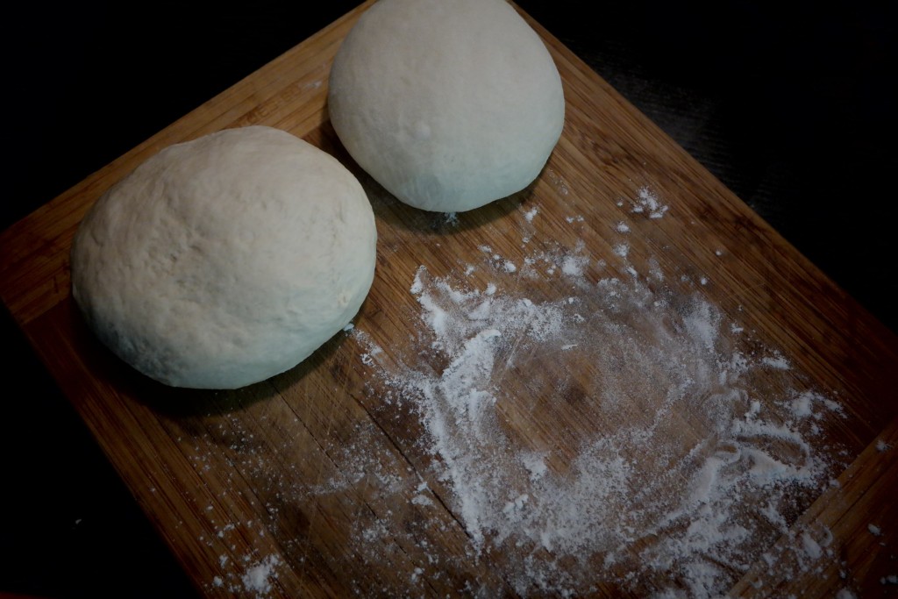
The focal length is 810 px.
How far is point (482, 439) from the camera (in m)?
0.410
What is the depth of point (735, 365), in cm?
42.4
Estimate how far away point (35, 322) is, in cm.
41.1
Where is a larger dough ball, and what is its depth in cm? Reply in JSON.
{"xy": [224, 259], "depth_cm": 36.2}
